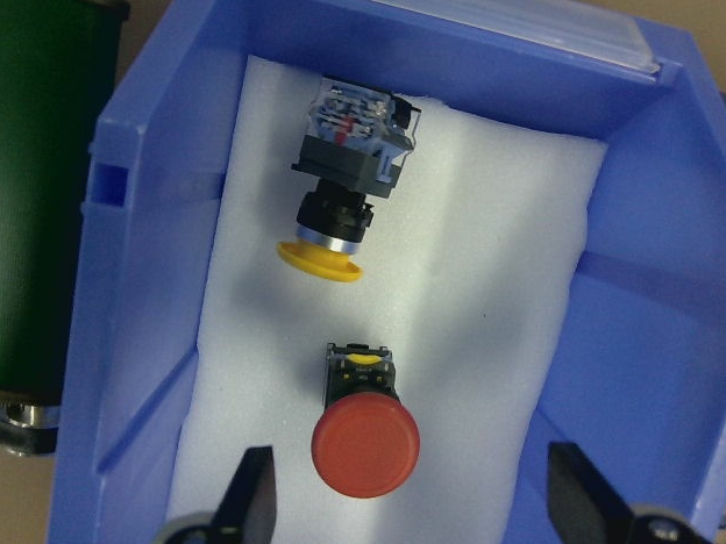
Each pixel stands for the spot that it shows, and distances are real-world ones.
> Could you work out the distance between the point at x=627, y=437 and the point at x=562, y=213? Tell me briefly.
Around 10.6cm, point to point.
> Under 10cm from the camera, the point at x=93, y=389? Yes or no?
no
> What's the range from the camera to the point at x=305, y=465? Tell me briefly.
Roughly 27.0cm.
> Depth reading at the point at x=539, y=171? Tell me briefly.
25.4cm from the camera.
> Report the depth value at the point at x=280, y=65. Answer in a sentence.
The camera is 23.7cm from the point at x=280, y=65.
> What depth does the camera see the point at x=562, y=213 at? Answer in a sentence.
Its depth is about 25.9cm.
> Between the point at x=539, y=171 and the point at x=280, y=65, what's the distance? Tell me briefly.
Straight line: 12.8cm.
